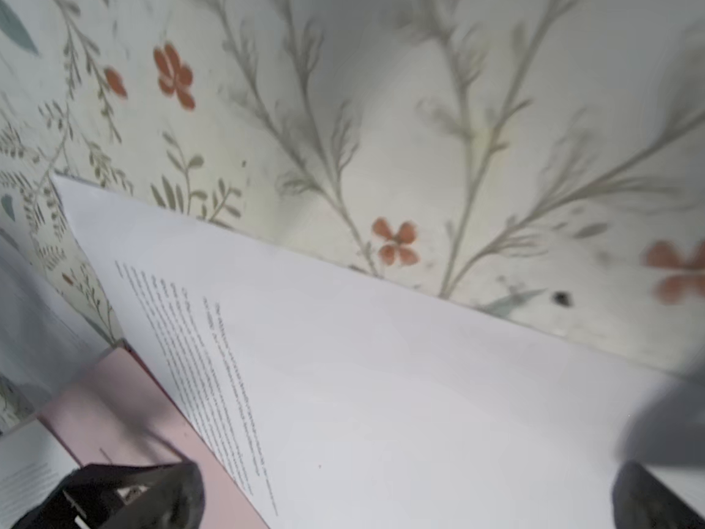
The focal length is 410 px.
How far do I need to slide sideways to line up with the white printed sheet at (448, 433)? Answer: right: 0.5 inches
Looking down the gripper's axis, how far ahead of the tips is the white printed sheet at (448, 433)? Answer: about 1.2 inches
